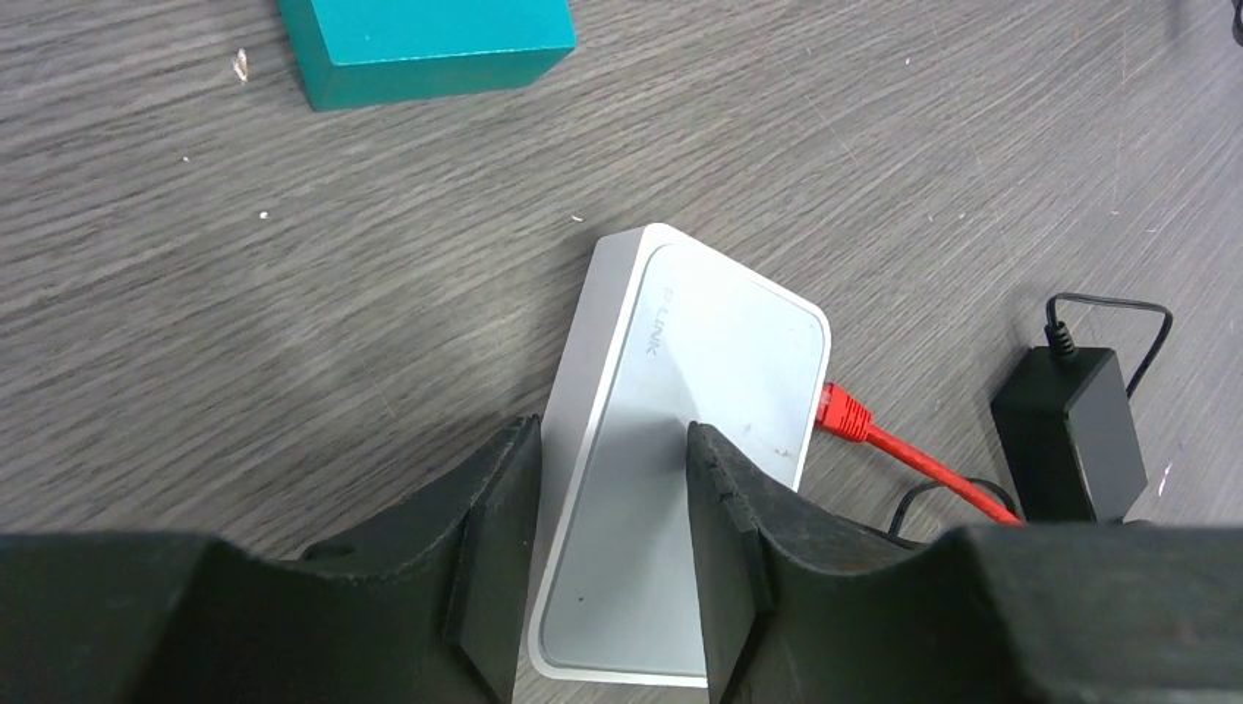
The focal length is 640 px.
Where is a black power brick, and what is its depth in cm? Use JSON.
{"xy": [1059, 404], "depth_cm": 24.5}
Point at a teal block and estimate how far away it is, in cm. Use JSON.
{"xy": [381, 50], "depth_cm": 11.1}
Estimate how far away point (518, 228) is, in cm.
15.0
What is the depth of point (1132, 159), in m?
0.34
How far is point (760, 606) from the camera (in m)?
0.07
